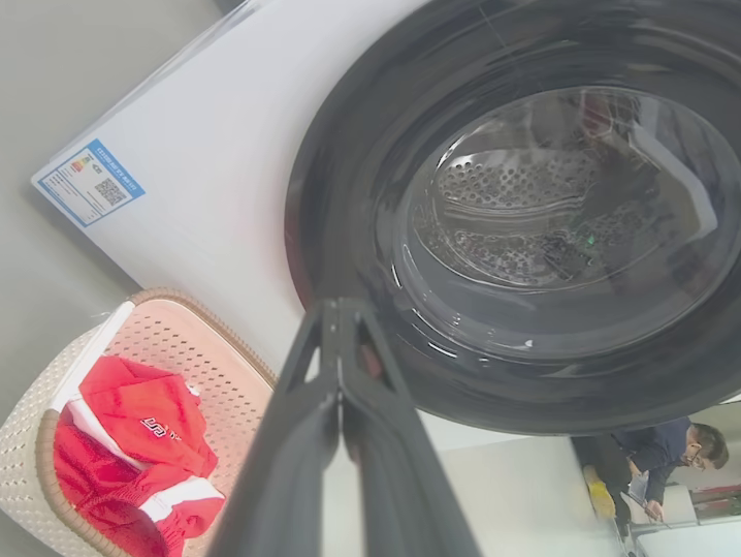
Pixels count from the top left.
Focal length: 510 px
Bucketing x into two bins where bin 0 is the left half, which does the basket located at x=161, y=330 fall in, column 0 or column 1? column 0
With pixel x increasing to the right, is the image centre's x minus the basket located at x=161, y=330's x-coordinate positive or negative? positive
